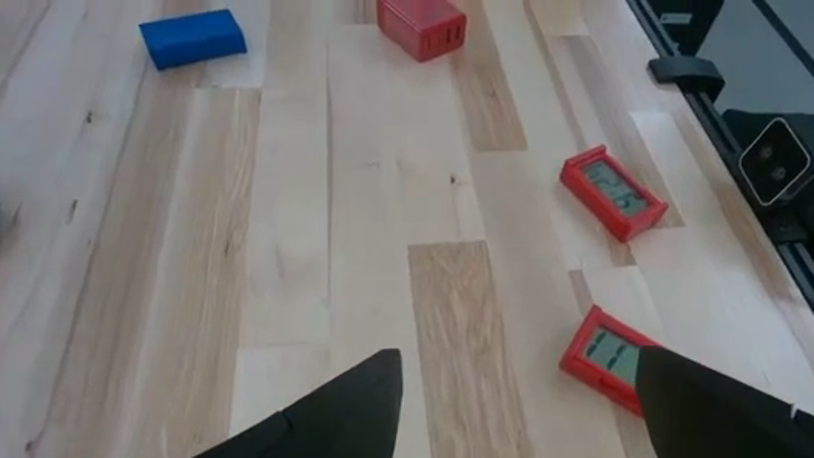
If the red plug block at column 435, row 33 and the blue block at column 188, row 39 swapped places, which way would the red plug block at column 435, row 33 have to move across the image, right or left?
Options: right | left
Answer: left
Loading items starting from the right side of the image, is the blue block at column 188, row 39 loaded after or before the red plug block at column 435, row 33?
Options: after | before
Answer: after
